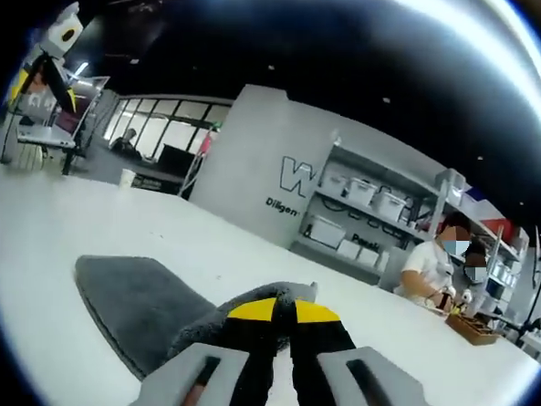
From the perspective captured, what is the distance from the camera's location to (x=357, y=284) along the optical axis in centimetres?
76.4

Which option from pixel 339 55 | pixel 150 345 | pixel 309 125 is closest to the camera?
pixel 150 345

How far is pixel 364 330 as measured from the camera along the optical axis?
35.0 centimetres

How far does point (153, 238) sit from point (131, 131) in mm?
3471

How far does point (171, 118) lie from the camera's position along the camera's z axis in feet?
12.74

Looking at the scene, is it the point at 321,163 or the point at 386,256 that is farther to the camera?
the point at 321,163

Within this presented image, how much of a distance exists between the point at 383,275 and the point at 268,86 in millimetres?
3080

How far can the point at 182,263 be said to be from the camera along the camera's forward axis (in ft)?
1.24

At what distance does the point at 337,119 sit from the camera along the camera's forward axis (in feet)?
8.60

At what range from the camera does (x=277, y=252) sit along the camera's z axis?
0.84 meters

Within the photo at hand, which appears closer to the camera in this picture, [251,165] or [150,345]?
[150,345]

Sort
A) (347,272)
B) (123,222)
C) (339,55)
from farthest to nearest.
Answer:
1. (347,272)
2. (339,55)
3. (123,222)

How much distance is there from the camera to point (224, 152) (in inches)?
112.22

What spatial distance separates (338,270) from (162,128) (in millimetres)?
4733

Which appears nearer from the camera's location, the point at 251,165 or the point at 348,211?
the point at 348,211

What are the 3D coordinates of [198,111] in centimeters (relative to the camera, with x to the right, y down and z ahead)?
(-159.8, -202.4, 371.8)

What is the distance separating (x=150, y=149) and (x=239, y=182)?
2.93m

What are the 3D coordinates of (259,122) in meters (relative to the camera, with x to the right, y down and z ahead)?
(-0.175, -1.242, 2.803)

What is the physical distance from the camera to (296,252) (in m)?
2.51

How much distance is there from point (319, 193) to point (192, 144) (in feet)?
9.11

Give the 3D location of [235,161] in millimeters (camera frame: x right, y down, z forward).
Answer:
(-522, -633, 2834)

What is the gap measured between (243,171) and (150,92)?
434.6cm

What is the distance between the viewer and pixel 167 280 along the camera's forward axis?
27.6cm
